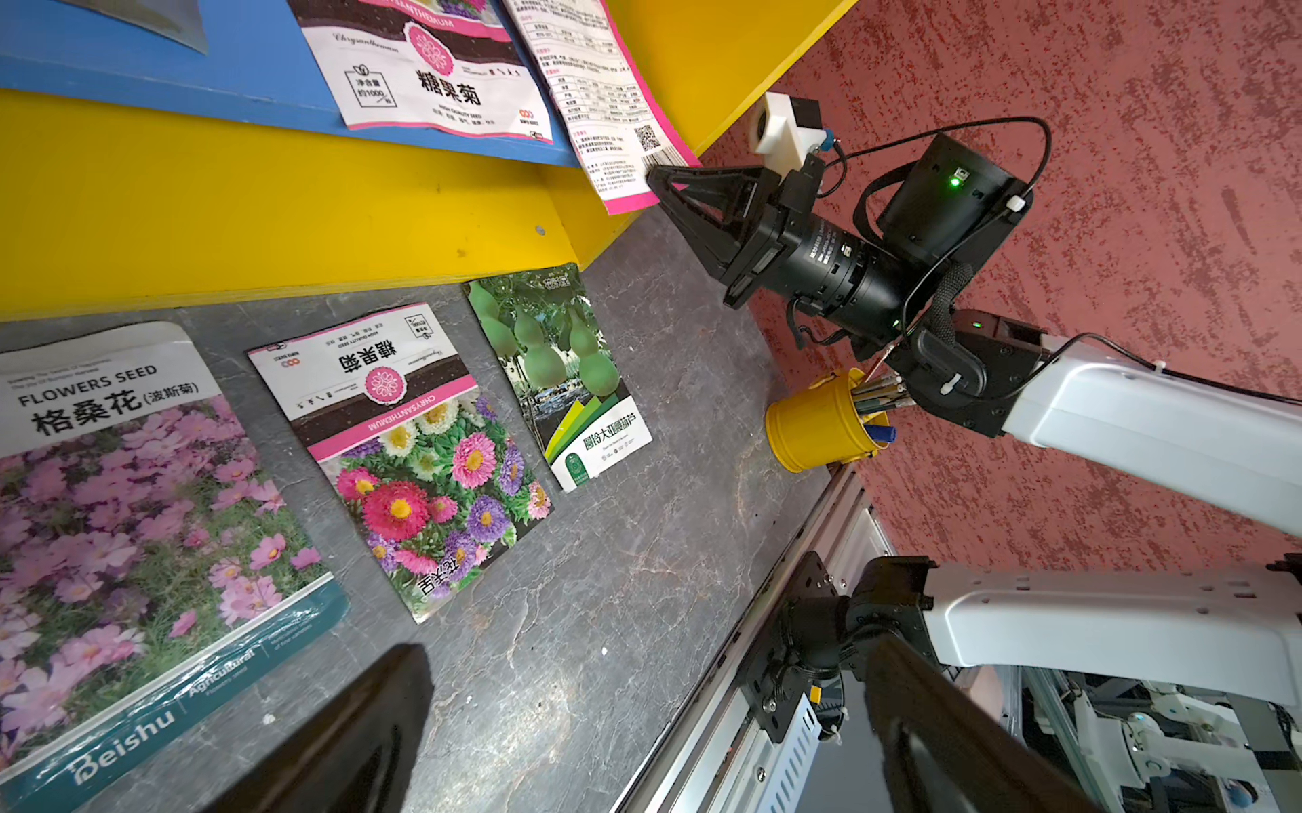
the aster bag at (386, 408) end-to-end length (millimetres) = 172
